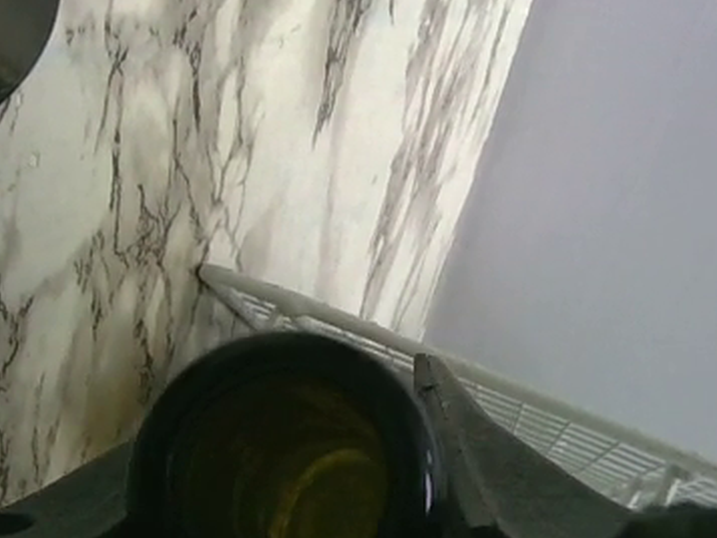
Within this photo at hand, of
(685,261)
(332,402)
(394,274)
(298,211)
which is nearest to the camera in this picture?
(332,402)

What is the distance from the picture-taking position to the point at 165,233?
0.181 meters

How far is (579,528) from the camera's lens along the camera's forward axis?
2.71 inches

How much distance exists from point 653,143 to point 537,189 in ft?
0.286

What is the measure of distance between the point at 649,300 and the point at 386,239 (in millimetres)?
283

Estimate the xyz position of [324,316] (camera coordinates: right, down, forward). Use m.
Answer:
(-0.008, 0.012, 0.196)

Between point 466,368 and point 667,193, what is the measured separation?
0.414 m

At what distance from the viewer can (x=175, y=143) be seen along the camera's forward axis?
0.561 feet

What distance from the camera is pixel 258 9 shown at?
7.18 inches

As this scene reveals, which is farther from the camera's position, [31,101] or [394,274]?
[394,274]

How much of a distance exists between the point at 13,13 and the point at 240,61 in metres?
0.111

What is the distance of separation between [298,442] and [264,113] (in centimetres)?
12.4

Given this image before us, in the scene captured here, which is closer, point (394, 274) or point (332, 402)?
point (332, 402)

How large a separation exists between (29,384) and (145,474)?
0.261 ft

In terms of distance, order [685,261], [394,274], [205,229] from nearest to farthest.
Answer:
[205,229]
[394,274]
[685,261]

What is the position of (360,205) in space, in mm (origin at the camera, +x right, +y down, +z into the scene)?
(1, -26, 320)

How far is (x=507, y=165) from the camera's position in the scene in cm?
58.3

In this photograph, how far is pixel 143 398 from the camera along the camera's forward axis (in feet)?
0.664

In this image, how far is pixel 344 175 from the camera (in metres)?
0.288

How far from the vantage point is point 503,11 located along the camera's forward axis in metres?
0.443

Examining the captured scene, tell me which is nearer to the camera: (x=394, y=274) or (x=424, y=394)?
(x=424, y=394)

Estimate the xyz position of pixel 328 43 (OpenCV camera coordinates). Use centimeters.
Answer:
(-0.9, -6.5, 22.8)

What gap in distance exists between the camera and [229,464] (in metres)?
0.093
